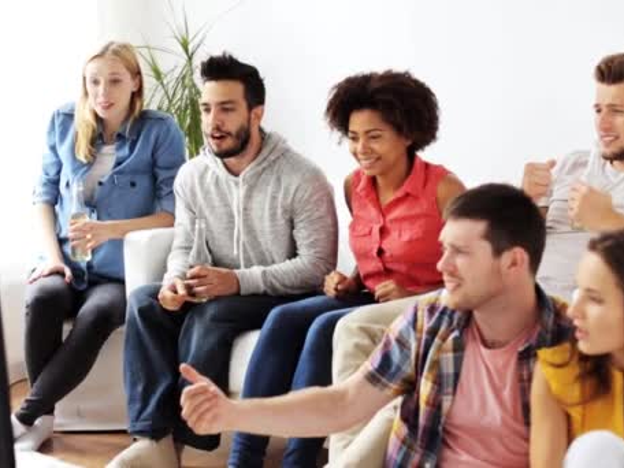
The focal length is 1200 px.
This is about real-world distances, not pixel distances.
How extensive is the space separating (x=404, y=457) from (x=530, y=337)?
1.00 feet

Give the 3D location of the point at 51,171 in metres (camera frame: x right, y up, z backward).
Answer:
(-0.81, 0.19, -3.75)

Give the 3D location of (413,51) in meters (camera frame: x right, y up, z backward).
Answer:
(0.36, 0.64, -4.20)

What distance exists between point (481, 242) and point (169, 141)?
180 cm

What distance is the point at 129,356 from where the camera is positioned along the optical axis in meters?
3.28

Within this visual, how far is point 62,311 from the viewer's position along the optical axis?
3.49 m

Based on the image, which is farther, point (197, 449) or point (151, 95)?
point (151, 95)

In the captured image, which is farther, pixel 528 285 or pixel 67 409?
pixel 67 409

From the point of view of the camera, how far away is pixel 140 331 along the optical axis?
3.28 m

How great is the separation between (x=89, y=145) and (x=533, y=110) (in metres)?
1.41

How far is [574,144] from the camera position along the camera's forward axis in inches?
149

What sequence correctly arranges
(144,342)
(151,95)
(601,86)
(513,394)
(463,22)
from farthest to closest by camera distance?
(151,95) > (463,22) > (144,342) > (601,86) > (513,394)

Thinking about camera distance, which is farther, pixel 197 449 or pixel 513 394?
pixel 197 449

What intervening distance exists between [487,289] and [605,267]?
9.0 inches

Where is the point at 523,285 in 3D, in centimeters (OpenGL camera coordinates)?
(36, -9, -205)

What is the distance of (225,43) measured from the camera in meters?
4.74

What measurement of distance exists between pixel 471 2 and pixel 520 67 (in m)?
0.30

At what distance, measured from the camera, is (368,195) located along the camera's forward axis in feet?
10.3

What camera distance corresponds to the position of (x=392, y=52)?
14.0ft

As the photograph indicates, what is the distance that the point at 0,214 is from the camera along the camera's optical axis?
13.9 feet

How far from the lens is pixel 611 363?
1927mm

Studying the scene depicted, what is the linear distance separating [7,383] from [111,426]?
2605 mm

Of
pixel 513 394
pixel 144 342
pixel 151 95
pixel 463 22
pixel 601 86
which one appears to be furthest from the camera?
pixel 151 95
